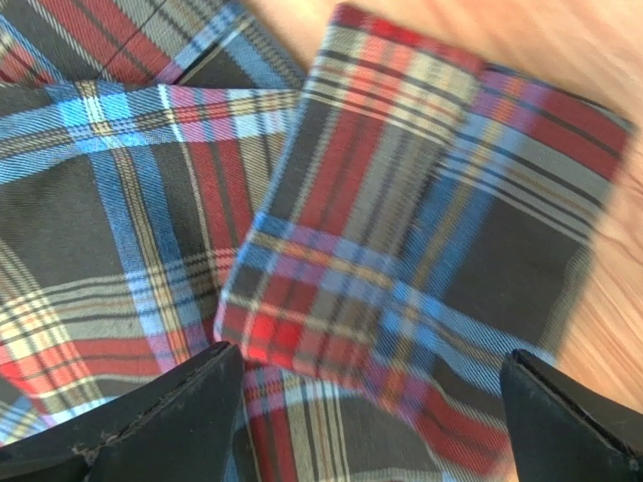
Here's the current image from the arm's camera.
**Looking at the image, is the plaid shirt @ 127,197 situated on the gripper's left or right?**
Left, I think.

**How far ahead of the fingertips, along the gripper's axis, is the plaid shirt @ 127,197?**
Looks like 65 mm.

